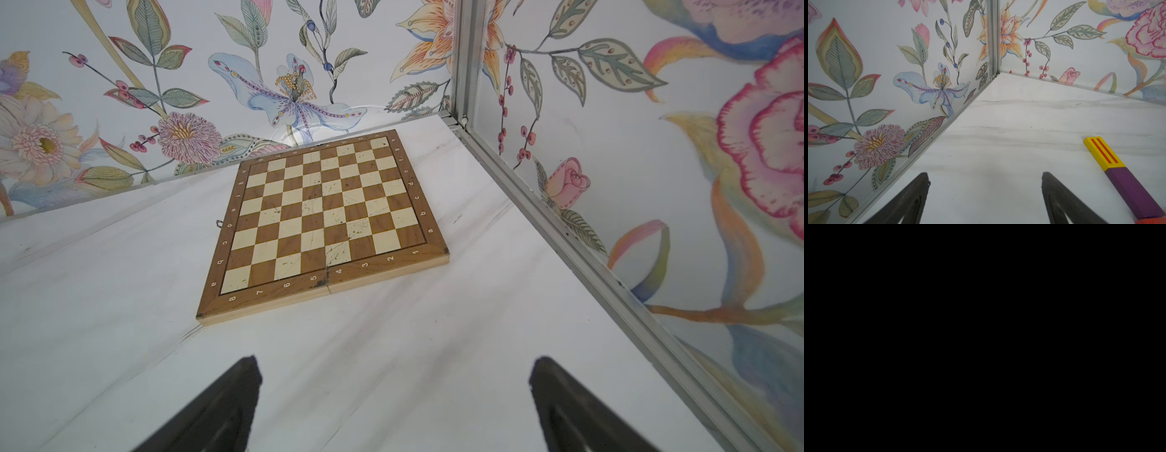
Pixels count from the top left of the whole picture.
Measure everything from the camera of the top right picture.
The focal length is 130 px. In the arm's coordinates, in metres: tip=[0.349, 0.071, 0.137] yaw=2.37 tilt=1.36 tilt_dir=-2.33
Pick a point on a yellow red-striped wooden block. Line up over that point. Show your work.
Yellow red-striped wooden block: at (1103, 153)
Spot straight below the gripper: (991, 222)
Error right in the picture ≈ 0.199 m
Error up in the picture ≈ 0.082 m
Picture right, in the arm's axes = (cos(yaw), sin(yaw)) = (cos(2.37), sin(2.37)) = (-0.717, 0.697)
Picture up, in the arm's axes = (-sin(yaw), cos(yaw)) = (-0.697, -0.717)
Move = error right × picture right + error up × picture up = 0.199 × (-0.717, 0.697) + 0.082 × (-0.697, -0.717) = (-0.200, 0.080) m
New position = tip + move = (0.349, 0.071) + (-0.200, 0.080) = (0.149, 0.151) m
Length of the move = √((-0.200)² + 0.080²) = 0.215 m
Already lined up (within 0.02 m)? 0.215 ≥ 0.02, so no
